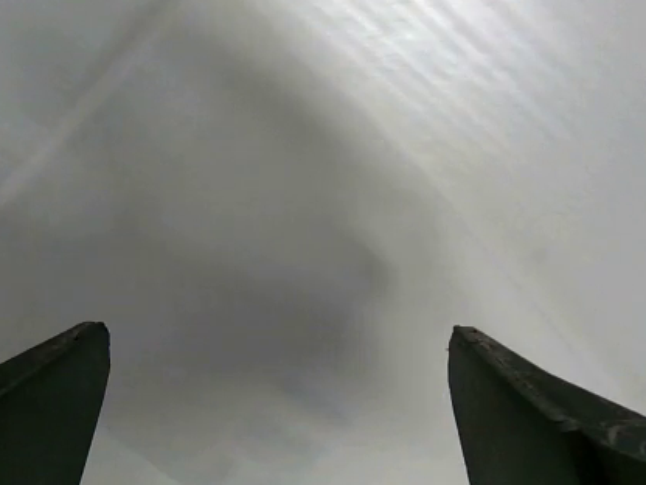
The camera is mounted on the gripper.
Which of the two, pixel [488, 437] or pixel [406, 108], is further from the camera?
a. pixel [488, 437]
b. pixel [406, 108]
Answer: b. pixel [406, 108]
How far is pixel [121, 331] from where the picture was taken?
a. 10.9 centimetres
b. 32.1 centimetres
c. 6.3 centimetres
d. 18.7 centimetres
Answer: d. 18.7 centimetres
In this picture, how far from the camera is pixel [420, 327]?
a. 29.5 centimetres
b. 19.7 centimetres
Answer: b. 19.7 centimetres
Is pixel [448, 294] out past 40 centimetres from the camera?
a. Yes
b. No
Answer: b. No
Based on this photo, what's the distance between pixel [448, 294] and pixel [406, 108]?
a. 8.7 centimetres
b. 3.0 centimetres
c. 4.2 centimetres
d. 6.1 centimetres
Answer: d. 6.1 centimetres
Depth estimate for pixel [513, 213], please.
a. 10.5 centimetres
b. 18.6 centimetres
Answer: b. 18.6 centimetres
